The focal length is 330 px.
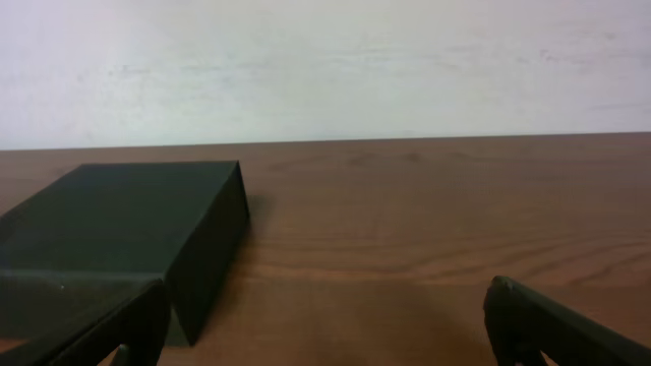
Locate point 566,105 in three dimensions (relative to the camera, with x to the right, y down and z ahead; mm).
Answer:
(418, -131, 561)

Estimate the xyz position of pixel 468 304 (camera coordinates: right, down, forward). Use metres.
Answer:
(0.129, 0.108, 0.289)

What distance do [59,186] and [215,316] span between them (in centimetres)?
21.8

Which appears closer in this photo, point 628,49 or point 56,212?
point 56,212

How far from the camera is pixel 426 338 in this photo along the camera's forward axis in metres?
0.265

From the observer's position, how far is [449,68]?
1.799 ft

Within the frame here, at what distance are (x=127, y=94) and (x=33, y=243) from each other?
44.1cm

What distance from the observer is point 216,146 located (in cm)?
63.0

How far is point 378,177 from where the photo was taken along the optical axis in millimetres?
491

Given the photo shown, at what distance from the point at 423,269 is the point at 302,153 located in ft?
1.048

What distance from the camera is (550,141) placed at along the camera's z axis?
0.564 m

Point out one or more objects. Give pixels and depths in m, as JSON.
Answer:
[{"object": "container", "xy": [123, 218], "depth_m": 0.285}]

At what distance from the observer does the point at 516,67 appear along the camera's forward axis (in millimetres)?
539

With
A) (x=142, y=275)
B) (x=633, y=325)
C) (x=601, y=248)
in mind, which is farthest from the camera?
(x=601, y=248)

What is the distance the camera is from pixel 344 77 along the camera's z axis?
0.570 meters

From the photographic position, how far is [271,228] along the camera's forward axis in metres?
0.400

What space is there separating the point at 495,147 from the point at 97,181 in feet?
1.881

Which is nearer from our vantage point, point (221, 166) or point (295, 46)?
point (221, 166)
